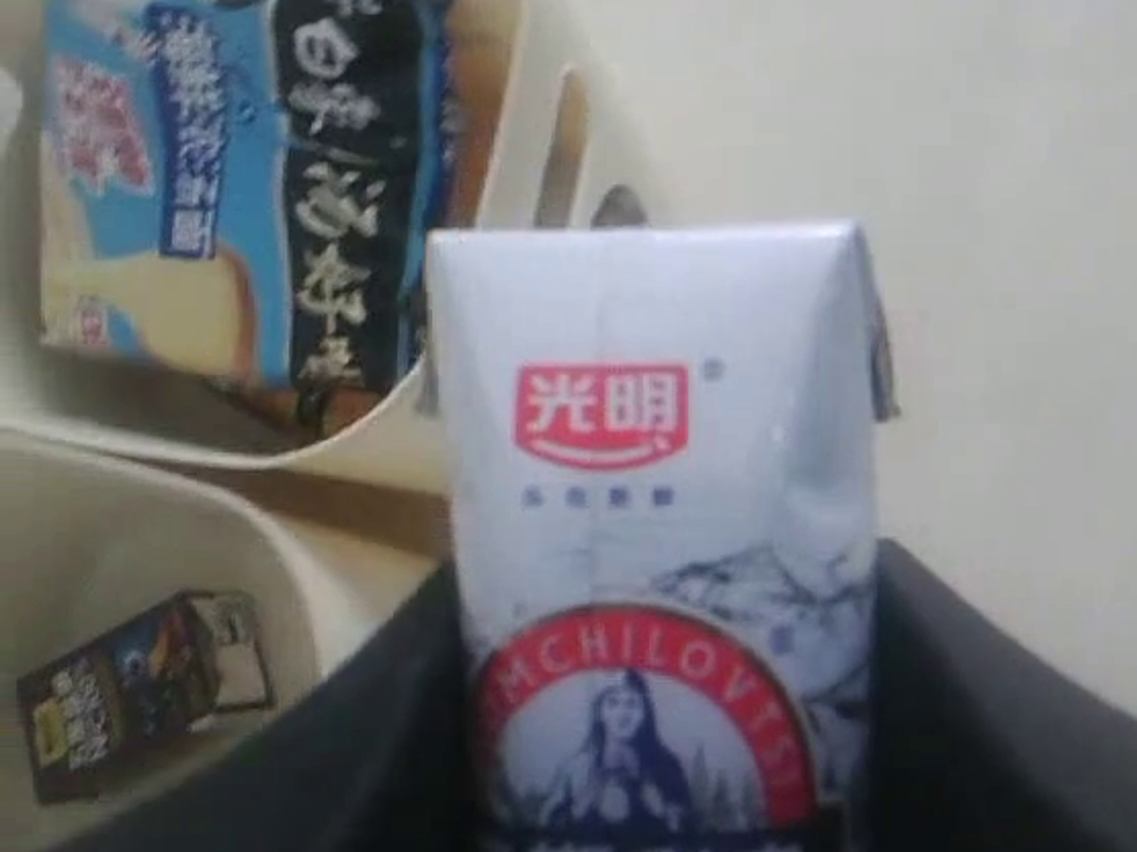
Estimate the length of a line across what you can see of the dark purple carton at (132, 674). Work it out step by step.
Actual size ≈ 5.2 cm
Endpoints: (109, 629), (170, 748)
Apparent size = √((170 - 109)² + (748 - 629)²) = 134 px
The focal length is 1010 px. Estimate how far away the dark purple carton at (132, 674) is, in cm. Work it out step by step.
Depth = focal length × actual size / apparent size = 1010 × 5.2 / 134 = 39.2 cm
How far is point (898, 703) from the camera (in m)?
0.092
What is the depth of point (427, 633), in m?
0.101
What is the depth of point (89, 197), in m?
0.345
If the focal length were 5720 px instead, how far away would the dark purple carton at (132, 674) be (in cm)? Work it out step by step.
Depth = focal length × actual size / apparent size = 5720 × 5.2 / 134 = 222.0 cm
